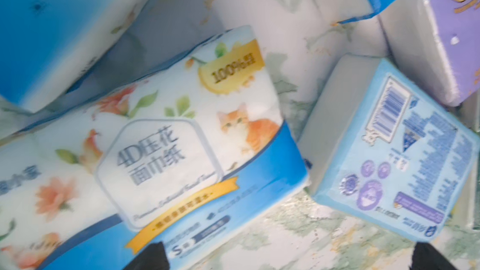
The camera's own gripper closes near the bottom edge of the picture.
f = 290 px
What's the remaining forward stroke to the lilac pack? No need to be exact. Answer in a sentence. The remaining forward travel before the fingers are even with the lilac pack is 6 inches.
Compute the x-y correction (gripper frame, no approach) needed to point the gripper at the lilac pack. No need to be exact. Answer in a sentence. The sideways and vertical offset from the gripper's axis to the lilac pack is 5 inches to the right and 2 inches up.
